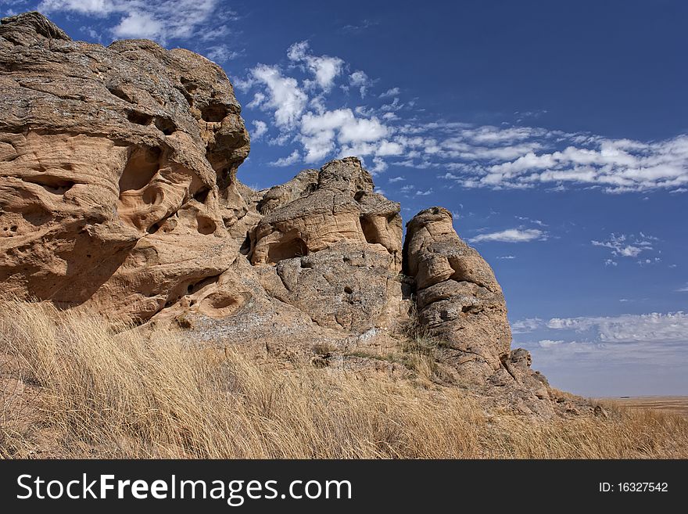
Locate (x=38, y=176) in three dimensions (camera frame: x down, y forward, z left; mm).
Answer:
(-1439, 8625, 5457)

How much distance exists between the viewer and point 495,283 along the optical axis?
13.2 meters

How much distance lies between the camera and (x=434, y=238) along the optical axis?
15.1 metres

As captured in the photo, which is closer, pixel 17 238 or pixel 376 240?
pixel 17 238

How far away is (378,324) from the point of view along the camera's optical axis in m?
12.1

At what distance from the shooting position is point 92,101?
9617mm

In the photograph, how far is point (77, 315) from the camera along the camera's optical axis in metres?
9.17

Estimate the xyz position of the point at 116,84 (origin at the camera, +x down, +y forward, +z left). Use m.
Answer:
(-3.74, 10.50, 4.96)

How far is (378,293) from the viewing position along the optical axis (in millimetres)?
12719

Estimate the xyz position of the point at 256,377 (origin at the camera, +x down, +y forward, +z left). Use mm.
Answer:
(1756, 7039, 1283)

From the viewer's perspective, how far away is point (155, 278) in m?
9.88

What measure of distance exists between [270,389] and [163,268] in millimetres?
4562

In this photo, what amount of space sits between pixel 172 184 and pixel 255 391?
5950 millimetres

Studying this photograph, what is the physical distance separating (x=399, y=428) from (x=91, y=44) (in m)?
11.4

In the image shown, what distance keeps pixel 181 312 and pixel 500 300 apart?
26.3ft

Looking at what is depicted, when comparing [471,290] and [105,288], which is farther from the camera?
[471,290]

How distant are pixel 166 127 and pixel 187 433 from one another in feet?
25.9

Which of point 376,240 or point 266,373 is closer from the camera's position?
point 266,373

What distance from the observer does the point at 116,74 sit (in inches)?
423

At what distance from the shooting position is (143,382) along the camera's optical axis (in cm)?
602
